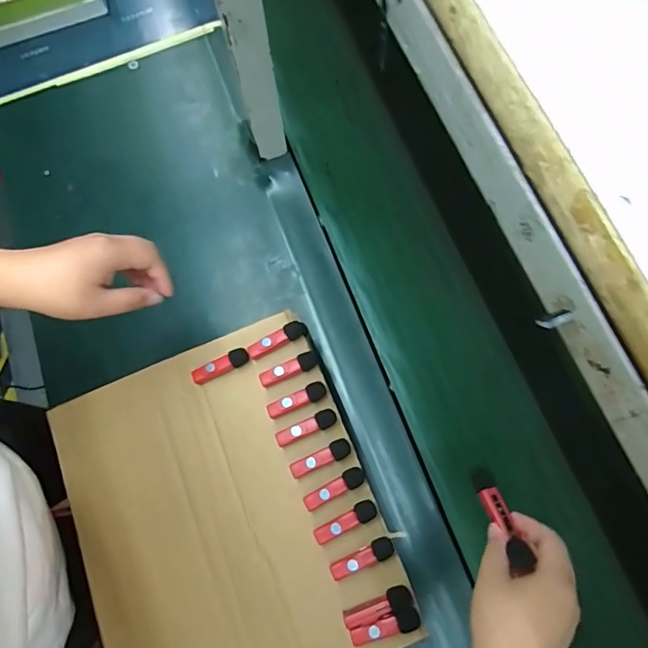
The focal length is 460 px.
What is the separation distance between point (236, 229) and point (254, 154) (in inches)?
4.42

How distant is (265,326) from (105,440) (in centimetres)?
22.5

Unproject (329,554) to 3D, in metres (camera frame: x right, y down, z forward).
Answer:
(0.005, 0.225, 0.447)

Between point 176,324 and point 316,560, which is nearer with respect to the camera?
point 316,560

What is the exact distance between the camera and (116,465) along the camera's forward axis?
0.53 metres

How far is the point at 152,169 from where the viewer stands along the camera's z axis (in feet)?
2.29

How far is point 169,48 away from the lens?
723mm

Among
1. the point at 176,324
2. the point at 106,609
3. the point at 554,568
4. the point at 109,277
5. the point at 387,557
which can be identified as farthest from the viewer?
the point at 176,324

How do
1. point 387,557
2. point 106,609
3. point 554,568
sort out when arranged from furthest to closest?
point 106,609 > point 387,557 > point 554,568

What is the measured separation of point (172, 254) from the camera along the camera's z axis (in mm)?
644

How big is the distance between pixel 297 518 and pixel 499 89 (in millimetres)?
424

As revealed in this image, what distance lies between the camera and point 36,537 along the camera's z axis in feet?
1.30

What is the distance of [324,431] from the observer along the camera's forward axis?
0.48 meters

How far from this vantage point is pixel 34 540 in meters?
0.39

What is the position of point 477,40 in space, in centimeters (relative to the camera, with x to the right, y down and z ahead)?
(4.8, -8.8, 14.4)

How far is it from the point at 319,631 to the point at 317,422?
19.3cm

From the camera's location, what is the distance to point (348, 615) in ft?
1.41

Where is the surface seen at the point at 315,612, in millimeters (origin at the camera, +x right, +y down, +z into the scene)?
(-8, 275, 436)

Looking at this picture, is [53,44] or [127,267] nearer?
[127,267]

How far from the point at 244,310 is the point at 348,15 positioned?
43.0cm

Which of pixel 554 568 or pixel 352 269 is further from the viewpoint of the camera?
pixel 352 269

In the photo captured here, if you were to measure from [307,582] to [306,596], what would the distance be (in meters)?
0.01

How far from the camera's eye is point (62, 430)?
51.7 centimetres
